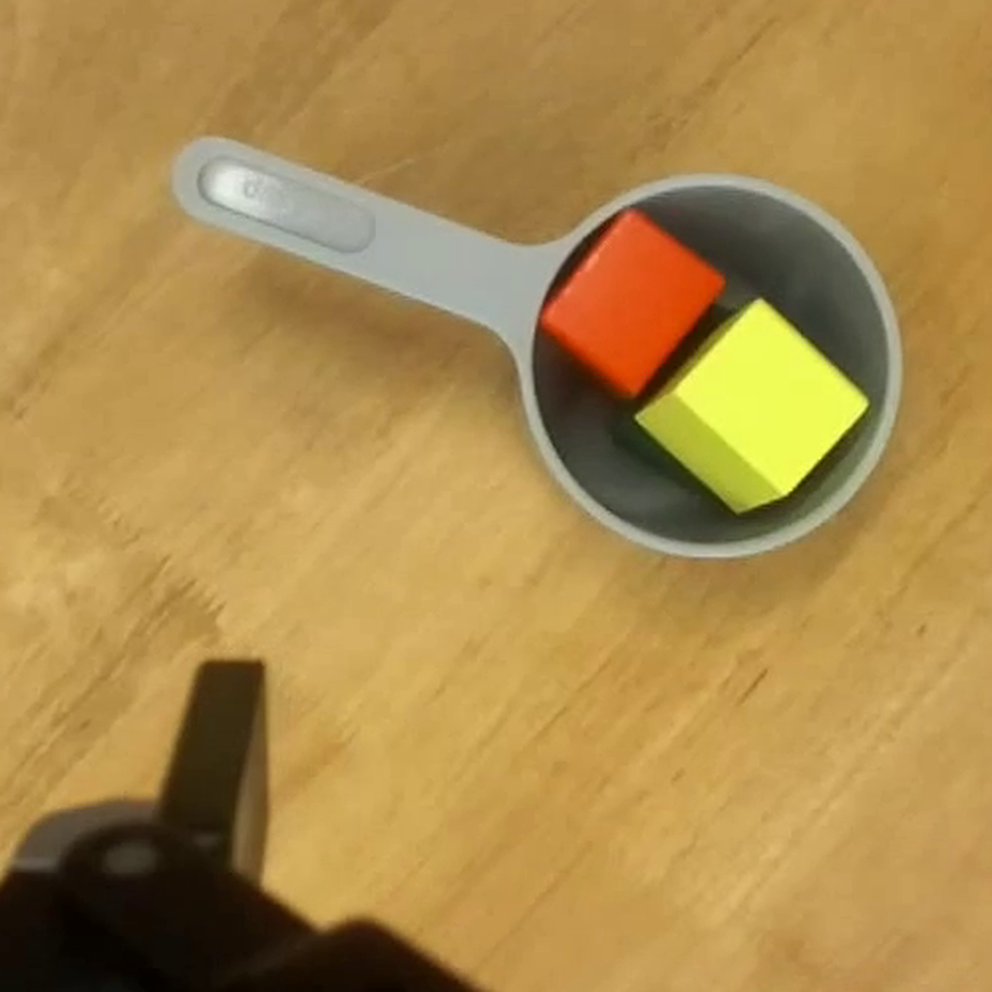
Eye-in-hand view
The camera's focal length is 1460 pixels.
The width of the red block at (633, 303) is thirty millimetres.
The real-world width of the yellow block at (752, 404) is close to thirty-eight millimetres.
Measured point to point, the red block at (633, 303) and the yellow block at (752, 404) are thirty-four millimetres apart.
